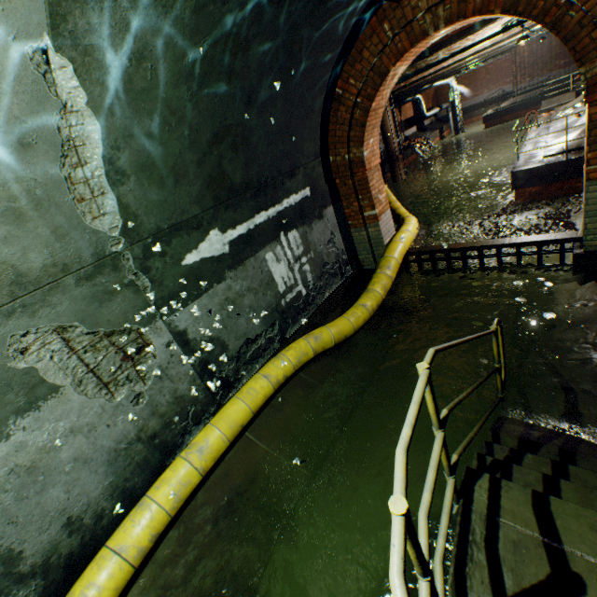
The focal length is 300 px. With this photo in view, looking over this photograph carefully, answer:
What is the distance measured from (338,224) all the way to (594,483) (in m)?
5.39

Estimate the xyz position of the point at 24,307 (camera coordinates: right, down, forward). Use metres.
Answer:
(-2.43, 0.08, 2.65)

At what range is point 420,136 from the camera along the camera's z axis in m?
33.2

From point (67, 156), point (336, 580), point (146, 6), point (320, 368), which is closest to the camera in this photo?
point (146, 6)

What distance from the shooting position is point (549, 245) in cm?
593

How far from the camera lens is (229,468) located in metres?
3.87

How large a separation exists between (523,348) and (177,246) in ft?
15.7

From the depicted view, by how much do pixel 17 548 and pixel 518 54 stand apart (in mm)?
41845

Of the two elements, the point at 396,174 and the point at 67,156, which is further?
the point at 396,174

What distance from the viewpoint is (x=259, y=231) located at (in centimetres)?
481

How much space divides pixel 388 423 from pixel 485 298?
317 centimetres

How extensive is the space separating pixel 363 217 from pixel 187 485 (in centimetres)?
564

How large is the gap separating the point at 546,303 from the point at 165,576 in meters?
6.07

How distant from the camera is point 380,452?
12.0ft

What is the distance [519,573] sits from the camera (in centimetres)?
169

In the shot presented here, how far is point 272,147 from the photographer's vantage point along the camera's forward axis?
4.66 meters

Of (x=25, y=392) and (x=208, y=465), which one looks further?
(x=208, y=465)

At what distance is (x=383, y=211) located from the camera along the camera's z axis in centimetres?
658

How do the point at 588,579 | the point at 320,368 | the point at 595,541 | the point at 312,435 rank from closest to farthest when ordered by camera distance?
the point at 588,579 < the point at 595,541 < the point at 312,435 < the point at 320,368

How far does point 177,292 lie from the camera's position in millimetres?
3822

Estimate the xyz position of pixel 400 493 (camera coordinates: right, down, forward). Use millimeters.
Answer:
(382, 730, 1115)

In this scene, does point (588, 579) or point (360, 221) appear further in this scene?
point (360, 221)

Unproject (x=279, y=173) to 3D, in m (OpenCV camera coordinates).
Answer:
(-0.32, -2.08, 4.98)
